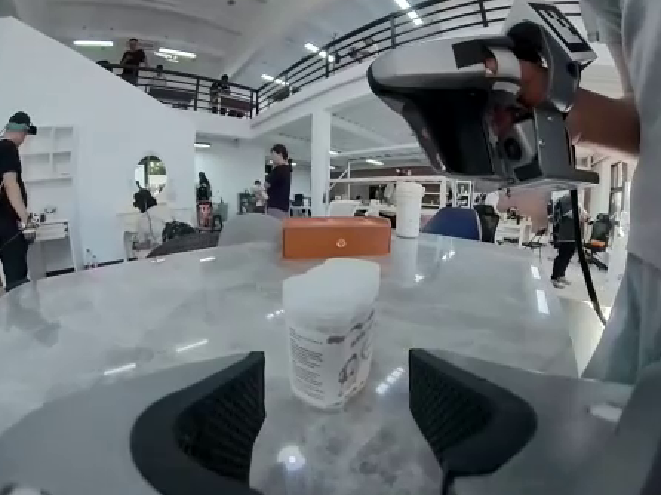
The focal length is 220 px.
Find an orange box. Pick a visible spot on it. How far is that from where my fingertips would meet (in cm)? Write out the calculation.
Where the fingertips would meet: at (351, 346), depth ≈ 11.0 cm
Orange box: at (323, 236), depth ≈ 46.5 cm
Ahead = object depth − fingertip depth = 46.5 − 11.0 = 35.5 cm
Right of the fingertips ≈ -3.4 cm
Down from the fingertips ≈ -6.8 cm
Straight-line distance = √(ahead² + right² + down²) = √(35.5² + (-3.4)² + (-6.8)²) = 36.3 cm
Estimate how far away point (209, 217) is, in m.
3.088
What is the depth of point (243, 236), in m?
0.879
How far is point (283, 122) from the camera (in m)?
4.118
